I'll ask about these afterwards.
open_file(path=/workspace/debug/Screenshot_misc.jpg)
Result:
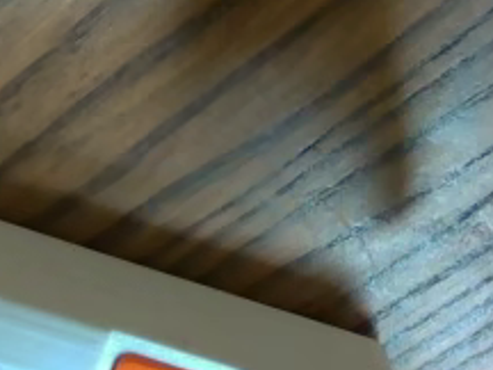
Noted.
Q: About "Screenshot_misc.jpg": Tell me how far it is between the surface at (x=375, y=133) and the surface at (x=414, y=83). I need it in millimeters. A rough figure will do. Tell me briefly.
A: roughly 9 millimetres
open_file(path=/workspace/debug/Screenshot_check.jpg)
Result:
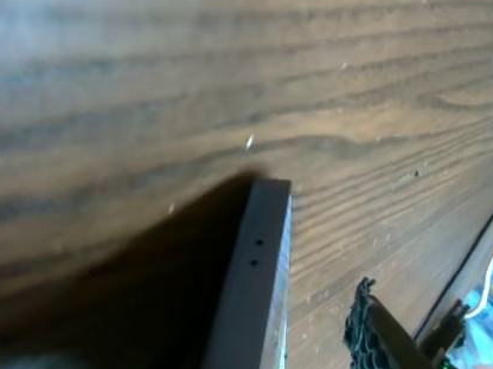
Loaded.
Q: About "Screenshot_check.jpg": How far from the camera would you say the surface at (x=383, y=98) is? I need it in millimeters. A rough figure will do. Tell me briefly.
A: About 103 millimetres from the camera.
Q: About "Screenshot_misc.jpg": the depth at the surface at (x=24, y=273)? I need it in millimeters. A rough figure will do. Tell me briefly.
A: Roughly 110 millimetres.
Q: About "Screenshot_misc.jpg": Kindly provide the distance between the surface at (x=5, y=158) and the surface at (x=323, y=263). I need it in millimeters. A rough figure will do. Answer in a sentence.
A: My estimate is 53 millimetres.
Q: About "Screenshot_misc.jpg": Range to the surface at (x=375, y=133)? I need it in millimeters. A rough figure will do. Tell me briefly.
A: About 112 millimetres from the camera.
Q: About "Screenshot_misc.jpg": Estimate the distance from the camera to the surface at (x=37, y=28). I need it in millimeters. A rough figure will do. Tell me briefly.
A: Roughly 100 millimetres from the viewpoint.
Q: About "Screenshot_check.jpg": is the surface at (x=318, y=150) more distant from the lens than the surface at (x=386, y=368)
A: yes
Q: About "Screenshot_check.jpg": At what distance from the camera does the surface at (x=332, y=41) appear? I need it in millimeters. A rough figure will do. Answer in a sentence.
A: The surface at (x=332, y=41) sits about 77 millimetres away.
